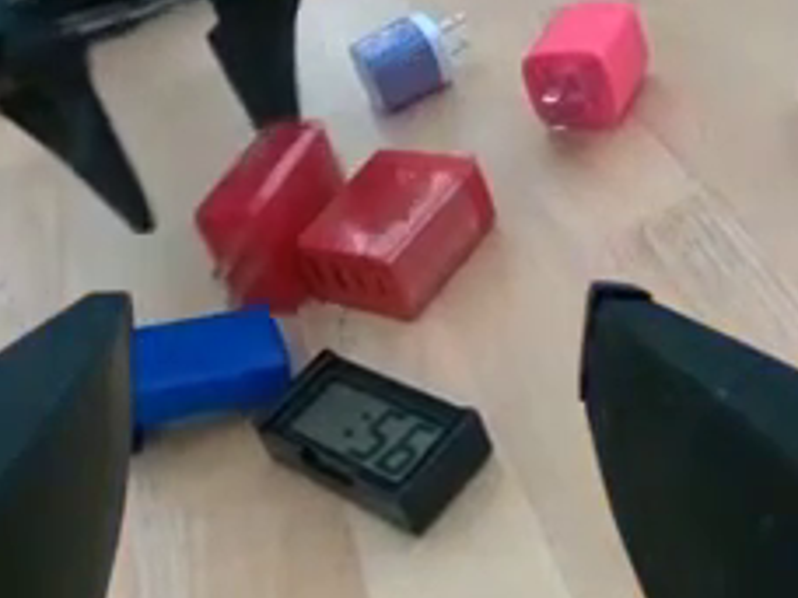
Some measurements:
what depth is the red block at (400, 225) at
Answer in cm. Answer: 37.1 centimeters
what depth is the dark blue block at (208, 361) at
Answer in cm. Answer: 35.5 centimeters
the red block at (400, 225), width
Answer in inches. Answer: 2.6 inches
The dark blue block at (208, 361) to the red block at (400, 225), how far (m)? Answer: 0.077 meters
